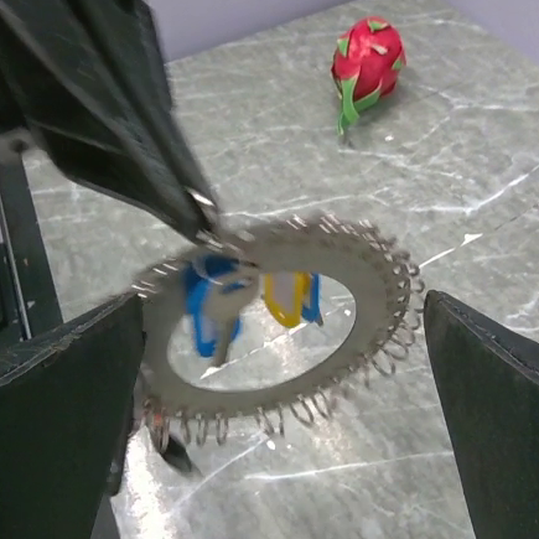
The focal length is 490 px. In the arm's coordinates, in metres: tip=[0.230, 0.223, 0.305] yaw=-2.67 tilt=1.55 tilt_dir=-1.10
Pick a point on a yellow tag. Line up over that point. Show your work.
Yellow tag: pixel (285, 288)
Where the gripper would land: (317, 499)
Offset right in the image ≈ -0.002 m
Offset up in the image ≈ 0.028 m
Image right, in the arm's axes = (cos(yaw), sin(yaw)) = (cos(-2.67), sin(-2.67)) = (-0.891, -0.454)
Image up, in the arm's axes = (-sin(yaw), cos(yaw)) = (0.454, -0.891)
Move = offset right × image right + offset up × image up = -0.002 × (-0.891, -0.454) + 0.028 × (0.454, -0.891) = (0.014, -0.024) m
Goal = tip + move = (0.230, 0.223) + (0.014, -0.024) = (0.244, 0.199) m
Length of the move = √(0.014² + (-0.024)²) = 0.028 m
Lined up already (within 0.02 m)? 0.028 ≥ 0.02, so no
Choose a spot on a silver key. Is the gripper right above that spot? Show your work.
Silver key: pixel (224, 302)
Where the gripper would land: (317, 499)
Offset right in the image ≈ -0.025 m
Offset up in the image ≈ 0.017 m
Image right, in the arm's axes = (cos(yaw), sin(yaw)) = (cos(-2.67), sin(-2.67)) = (-0.891, -0.454)
Image up, in the arm's axes = (-sin(yaw), cos(yaw)) = (0.454, -0.891)
Move = offset right × image right + offset up × image up = -0.025 × (-0.891, -0.454) + 0.017 × (0.454, -0.891) = (0.030, -0.004) m
Goal = tip + move = (0.230, 0.223) + (0.030, -0.004) = (0.260, 0.219) m
Length of the move = √(0.030² + (-0.004)²) = 0.030 m
Lined up (within 0.02 m)? 0.030 ≥ 0.02, so no
